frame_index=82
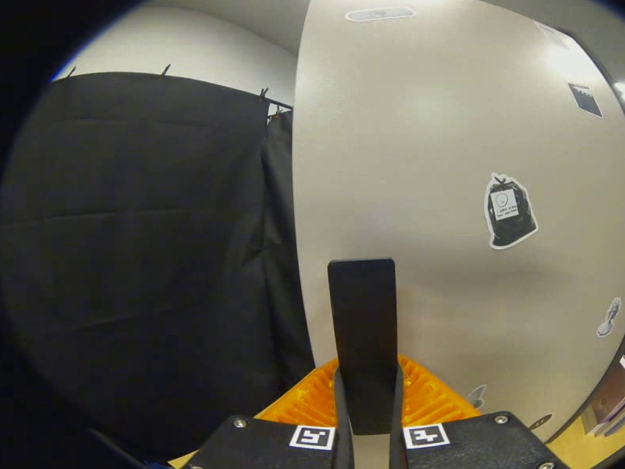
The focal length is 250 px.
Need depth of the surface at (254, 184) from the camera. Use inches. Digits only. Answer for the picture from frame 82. 37.6
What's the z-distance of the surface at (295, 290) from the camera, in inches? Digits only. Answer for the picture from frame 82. 37.2
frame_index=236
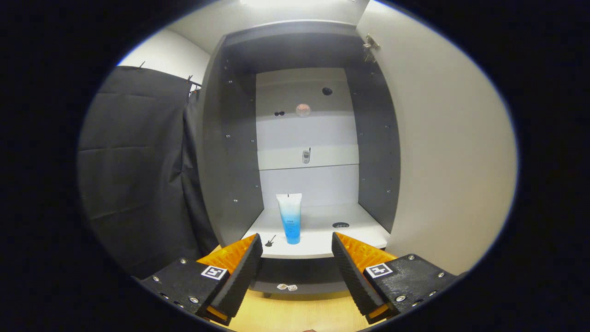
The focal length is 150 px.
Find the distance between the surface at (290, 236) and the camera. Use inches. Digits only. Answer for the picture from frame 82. 37.9
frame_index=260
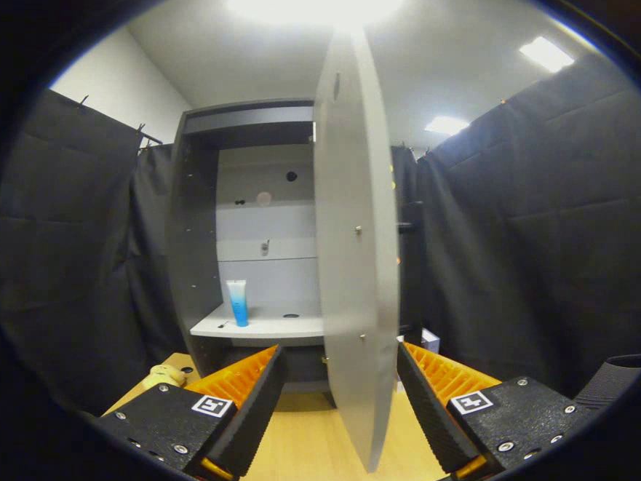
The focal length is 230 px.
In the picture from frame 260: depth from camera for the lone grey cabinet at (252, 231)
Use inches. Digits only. 29.4
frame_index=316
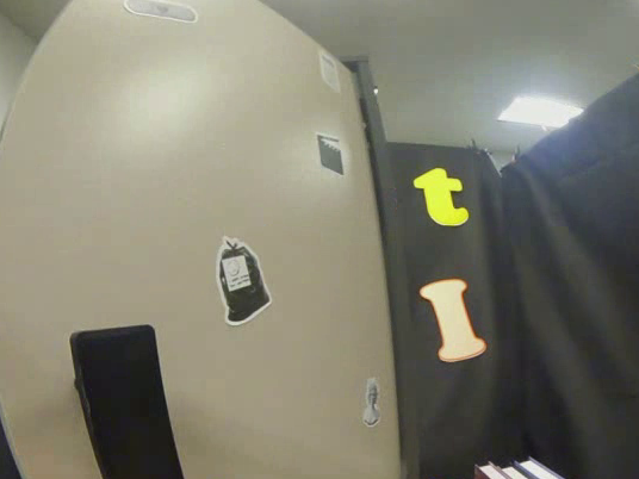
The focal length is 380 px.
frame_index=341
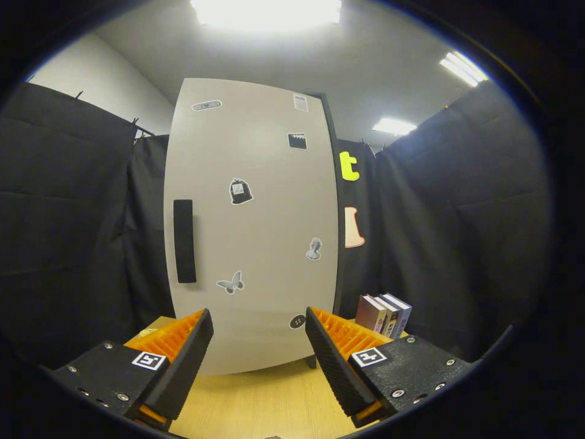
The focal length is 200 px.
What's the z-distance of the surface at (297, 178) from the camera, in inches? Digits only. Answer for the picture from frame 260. 29.6
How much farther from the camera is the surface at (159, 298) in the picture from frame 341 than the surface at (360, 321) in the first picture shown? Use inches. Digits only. 22.0
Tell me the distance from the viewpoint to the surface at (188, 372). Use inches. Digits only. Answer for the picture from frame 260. 23.9
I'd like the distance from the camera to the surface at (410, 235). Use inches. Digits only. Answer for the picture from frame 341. 36.5
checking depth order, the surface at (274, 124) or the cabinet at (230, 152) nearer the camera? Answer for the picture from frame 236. cabinet at (230, 152)
